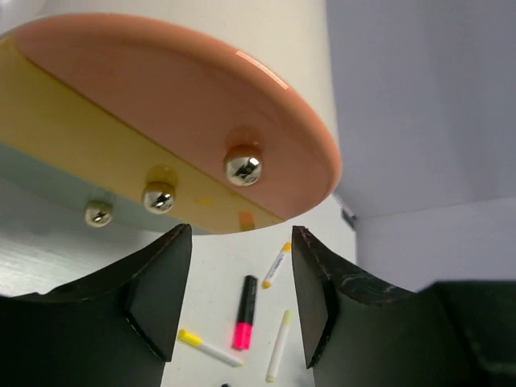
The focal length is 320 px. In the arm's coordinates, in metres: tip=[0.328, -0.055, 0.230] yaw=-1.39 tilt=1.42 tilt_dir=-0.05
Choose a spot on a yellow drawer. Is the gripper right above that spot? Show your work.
Yellow drawer: at (73, 154)
Spot straight below the gripper: (32, 274)
Error right in the picture ~ -0.039 m (measured parallel to the ground, though from here the point appears right of the landing spot)
Error up in the picture ~ 0.058 m
Picture right, in the arm's axes = (cos(yaw), sin(yaw)) = (cos(-1.39), sin(-1.39)) = (0.180, -0.984)
Picture up, in the arm's axes = (-sin(yaw), cos(yaw)) = (0.984, 0.180)
Move = error right * picture right + error up * picture up = -0.039 * (0.180, -0.984) + 0.058 * (0.984, 0.180) = (0.050, 0.049) m
Target = tip + move = (0.328, -0.055) + (0.050, 0.049) = (0.378, -0.006) m
Distance to move = sqrt(0.050**2 + 0.049**2) = 0.070 m
Lined up (within 0.02 m)? 0.070 >= 0.02, so no
